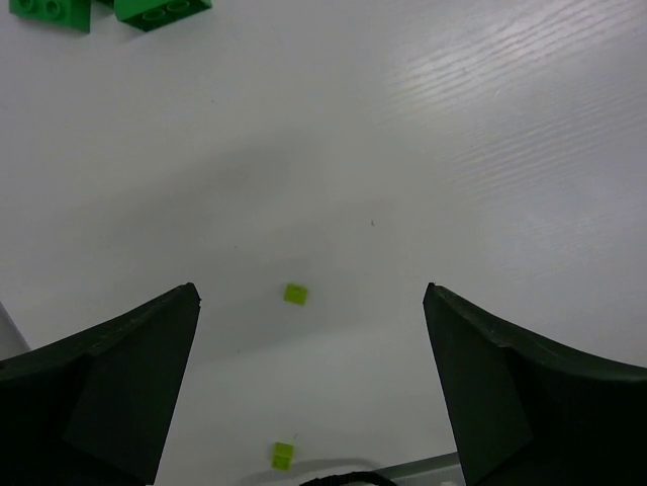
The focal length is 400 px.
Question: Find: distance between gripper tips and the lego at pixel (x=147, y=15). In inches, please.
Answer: Around 7.8 in

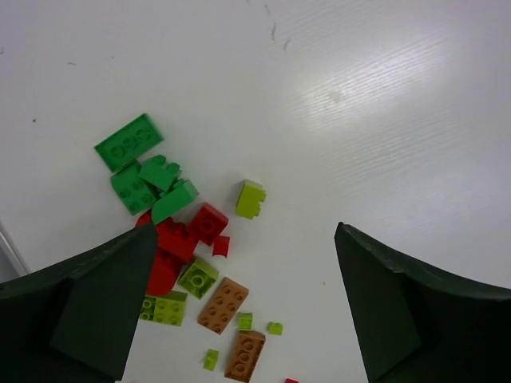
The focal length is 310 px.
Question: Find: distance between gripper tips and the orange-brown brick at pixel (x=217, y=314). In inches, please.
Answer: Around 9.6 in

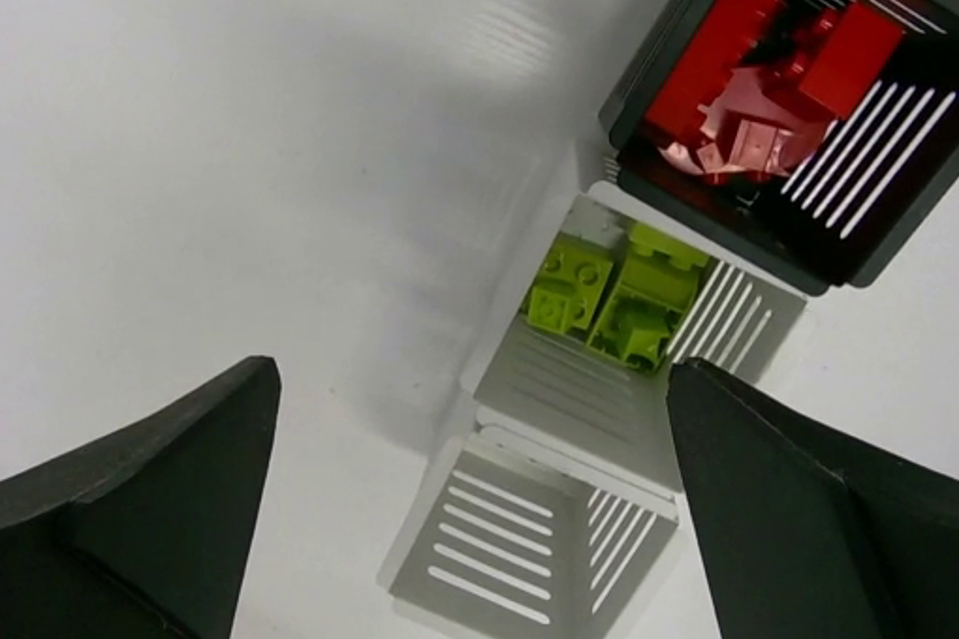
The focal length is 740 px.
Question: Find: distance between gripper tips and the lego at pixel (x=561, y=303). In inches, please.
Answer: Around 6.3 in

